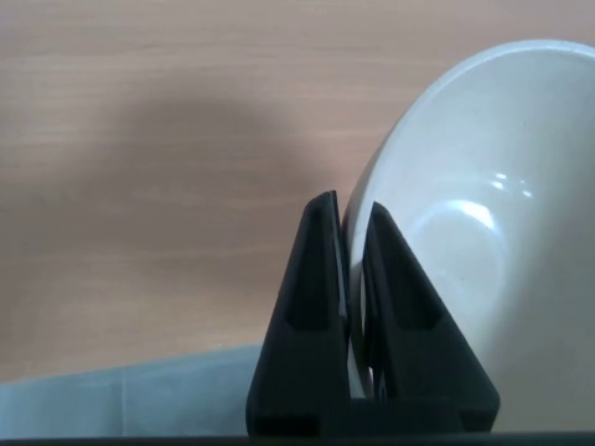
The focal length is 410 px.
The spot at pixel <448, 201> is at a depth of 17.6 cm.
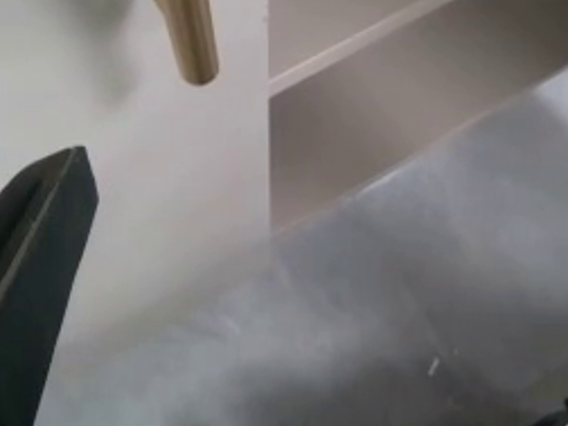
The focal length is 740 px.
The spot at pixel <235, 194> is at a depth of 43.3 cm.
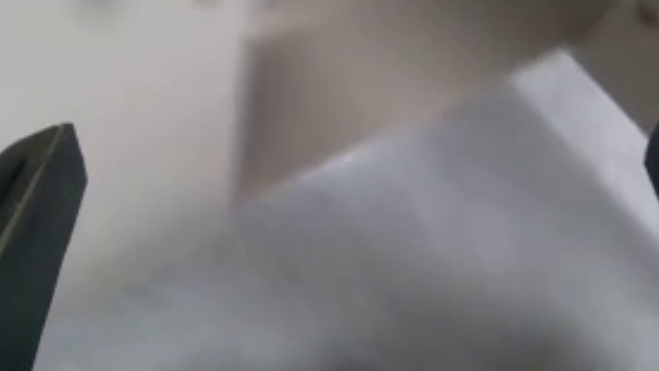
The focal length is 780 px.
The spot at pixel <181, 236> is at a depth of 60.9 cm.
